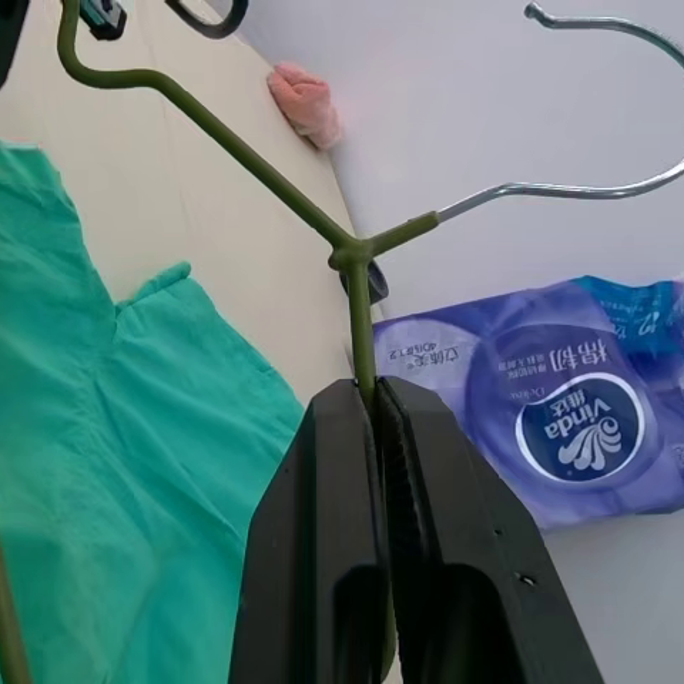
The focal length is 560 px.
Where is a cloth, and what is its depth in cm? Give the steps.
Location: (302, 96)
Edge pixels: (280, 65), (337, 142)
Apparent size = sqrt((337 - 280)^2 + (142 - 65)^2) = 96 px
True size ≈ 14.3 cm
Depth = focal length * true size / apparent size = 560 * 14.3 / 96 = 83.4 cm
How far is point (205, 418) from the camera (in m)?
0.34
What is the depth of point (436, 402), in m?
0.09
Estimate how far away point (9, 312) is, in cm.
25.5
